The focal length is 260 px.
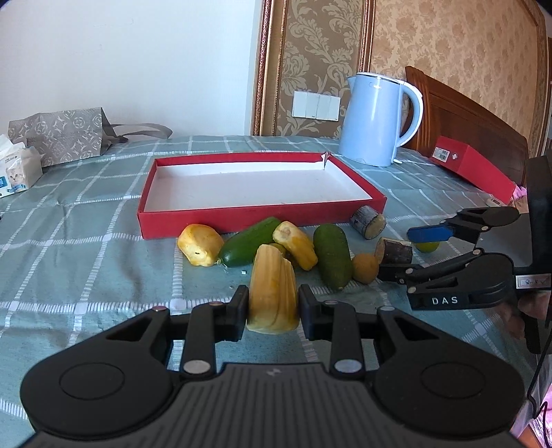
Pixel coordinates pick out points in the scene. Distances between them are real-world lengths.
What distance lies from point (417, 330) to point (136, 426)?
0.089 m

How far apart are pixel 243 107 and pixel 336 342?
2.920 feet

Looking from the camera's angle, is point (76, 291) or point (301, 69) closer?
point (76, 291)

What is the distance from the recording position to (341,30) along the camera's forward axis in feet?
2.200

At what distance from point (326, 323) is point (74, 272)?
24.6 centimetres

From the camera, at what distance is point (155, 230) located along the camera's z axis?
259mm

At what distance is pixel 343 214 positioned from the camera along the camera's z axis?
0.323 m

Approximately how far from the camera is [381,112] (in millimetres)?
549

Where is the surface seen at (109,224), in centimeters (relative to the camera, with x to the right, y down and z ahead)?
(-20.4, -0.6, 27.6)

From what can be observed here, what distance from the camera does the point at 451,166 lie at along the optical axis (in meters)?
0.636

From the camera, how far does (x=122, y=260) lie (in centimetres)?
22.9

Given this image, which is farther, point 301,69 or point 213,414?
point 301,69

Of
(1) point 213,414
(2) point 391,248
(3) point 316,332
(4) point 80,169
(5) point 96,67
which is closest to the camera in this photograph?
(1) point 213,414

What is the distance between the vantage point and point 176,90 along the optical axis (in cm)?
72.5

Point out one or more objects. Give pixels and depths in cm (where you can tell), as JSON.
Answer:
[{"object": "fruits", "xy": [262, 241]}, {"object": "worktop", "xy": [86, 262], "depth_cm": 21.6}, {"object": "tray", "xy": [255, 210], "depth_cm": 27.9}]

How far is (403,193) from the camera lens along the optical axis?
46.2 centimetres

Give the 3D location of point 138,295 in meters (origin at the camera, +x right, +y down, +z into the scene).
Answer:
(-0.115, 0.056, 0.195)

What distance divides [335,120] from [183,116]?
20.98 inches
